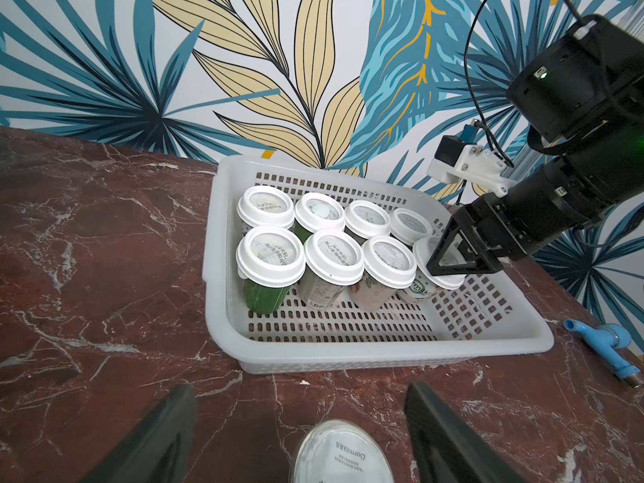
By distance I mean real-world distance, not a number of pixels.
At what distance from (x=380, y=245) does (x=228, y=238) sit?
196mm

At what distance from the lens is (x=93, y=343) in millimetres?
230

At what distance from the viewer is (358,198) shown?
16.97 inches

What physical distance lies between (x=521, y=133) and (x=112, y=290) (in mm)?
931

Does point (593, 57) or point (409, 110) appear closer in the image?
point (593, 57)

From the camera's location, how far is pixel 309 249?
0.995 feet

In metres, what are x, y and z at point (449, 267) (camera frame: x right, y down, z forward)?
(0.145, 0.028, 0.326)

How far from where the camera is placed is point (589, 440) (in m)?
0.360

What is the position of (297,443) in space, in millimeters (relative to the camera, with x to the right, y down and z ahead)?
(-22, 166, 238)

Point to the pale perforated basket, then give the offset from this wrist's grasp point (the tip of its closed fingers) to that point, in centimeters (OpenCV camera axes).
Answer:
(373, 349), offset (4.6, 2.6, 11.3)

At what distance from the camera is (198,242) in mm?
360

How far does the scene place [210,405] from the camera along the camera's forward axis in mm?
232

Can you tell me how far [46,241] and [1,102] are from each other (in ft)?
1.037

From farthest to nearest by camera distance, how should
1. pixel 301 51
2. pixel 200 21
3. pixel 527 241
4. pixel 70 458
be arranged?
pixel 301 51
pixel 200 21
pixel 527 241
pixel 70 458

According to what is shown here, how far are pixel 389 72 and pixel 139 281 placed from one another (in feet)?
1.830

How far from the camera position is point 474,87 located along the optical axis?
2.068 feet

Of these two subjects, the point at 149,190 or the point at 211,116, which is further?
the point at 211,116

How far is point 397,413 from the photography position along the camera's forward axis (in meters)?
0.292
